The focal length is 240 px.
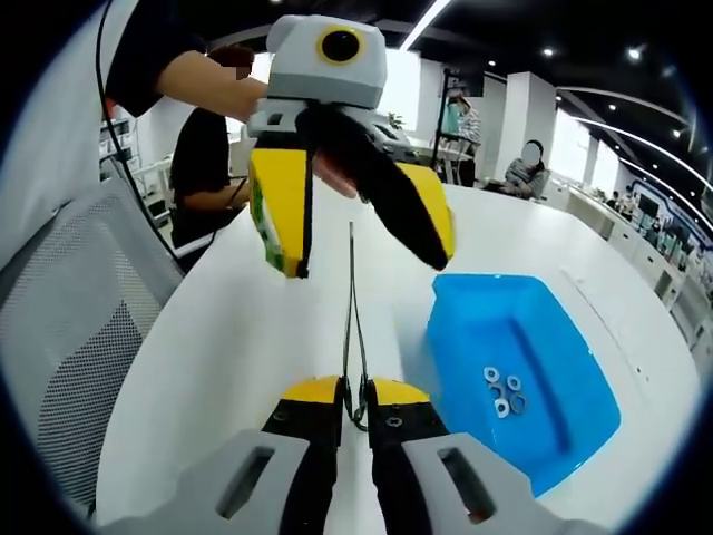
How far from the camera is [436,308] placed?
6.77 inches

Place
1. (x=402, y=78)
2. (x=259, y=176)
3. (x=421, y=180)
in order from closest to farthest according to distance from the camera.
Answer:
(x=259, y=176) < (x=421, y=180) < (x=402, y=78)

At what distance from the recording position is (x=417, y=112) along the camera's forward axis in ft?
11.09

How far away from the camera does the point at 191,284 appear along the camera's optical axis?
22.1 cm

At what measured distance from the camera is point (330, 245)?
0.995ft

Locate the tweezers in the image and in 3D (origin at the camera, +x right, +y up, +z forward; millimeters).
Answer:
[353, 323], at (-4, -45, 199)

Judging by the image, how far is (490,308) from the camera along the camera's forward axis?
0.19 m

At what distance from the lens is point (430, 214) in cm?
9.1

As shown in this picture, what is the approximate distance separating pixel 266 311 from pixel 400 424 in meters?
0.17

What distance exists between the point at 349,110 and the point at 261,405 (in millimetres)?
200

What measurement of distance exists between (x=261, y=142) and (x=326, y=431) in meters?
0.12

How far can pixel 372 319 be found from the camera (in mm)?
205

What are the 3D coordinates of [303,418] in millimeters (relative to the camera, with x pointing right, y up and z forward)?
(-19, -50, 68)

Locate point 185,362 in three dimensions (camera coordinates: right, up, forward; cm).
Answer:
(-14.1, -7.4, 14.4)

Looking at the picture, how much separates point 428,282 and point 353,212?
0.20 meters

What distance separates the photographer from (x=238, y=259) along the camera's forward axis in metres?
0.27

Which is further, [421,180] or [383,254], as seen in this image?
[383,254]

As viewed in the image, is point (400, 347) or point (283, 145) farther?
point (400, 347)
